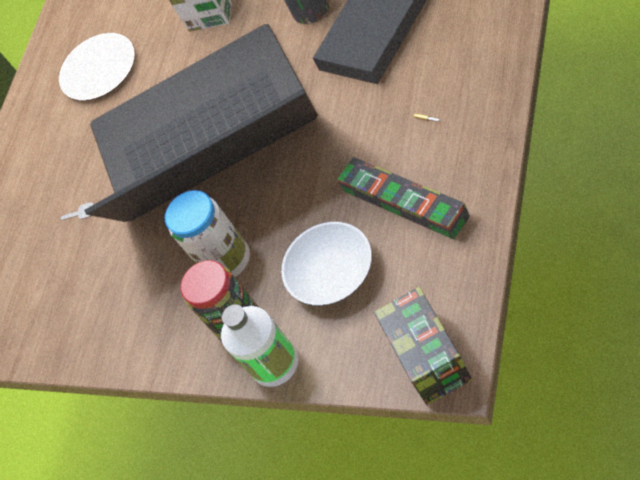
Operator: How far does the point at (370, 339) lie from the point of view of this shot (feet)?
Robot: 4.9
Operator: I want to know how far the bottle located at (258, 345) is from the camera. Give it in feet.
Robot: 4.7
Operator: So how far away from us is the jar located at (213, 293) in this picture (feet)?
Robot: 4.8
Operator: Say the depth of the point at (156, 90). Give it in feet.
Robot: 6.1
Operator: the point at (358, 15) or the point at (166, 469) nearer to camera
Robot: point at (358, 15)
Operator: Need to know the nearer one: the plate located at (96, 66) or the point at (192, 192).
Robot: point at (192, 192)
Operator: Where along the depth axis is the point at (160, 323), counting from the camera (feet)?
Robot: 5.4
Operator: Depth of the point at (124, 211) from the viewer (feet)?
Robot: 5.4
